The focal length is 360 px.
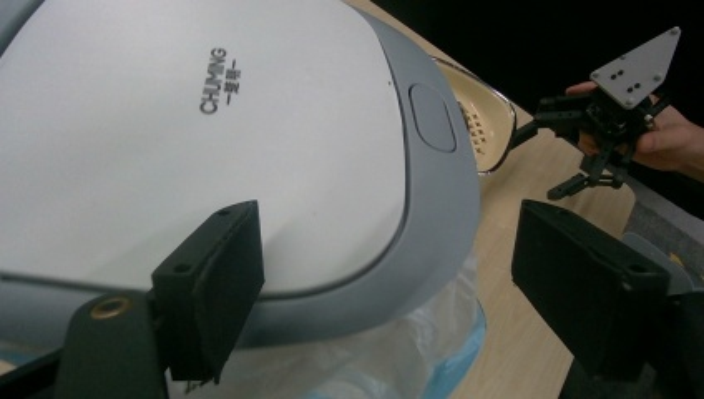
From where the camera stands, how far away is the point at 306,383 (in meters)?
0.128

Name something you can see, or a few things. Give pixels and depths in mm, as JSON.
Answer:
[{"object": "lid", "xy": [208, 125], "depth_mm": 117}]

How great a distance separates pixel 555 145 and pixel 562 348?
1.052 ft

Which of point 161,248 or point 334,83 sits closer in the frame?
point 161,248

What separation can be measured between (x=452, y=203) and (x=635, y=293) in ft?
0.270

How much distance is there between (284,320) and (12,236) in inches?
3.18

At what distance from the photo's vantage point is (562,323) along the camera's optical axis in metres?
0.081

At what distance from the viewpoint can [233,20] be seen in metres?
0.159

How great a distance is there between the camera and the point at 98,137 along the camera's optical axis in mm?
102

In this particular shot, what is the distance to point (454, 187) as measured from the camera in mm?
149

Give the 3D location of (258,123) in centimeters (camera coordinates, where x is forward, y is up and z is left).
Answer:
(13.7, 2.9, 3.6)

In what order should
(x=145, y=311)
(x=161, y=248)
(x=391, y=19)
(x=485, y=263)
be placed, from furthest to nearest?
(x=391, y=19) → (x=485, y=263) → (x=161, y=248) → (x=145, y=311)

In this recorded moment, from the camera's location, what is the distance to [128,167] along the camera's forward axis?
100mm

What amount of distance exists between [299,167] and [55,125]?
7.2cm

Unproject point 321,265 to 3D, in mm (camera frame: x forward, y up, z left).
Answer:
(117, -21, 10)

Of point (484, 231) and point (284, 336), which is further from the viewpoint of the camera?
point (484, 231)

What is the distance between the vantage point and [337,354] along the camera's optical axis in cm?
12.8

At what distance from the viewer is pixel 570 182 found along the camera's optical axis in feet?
1.249
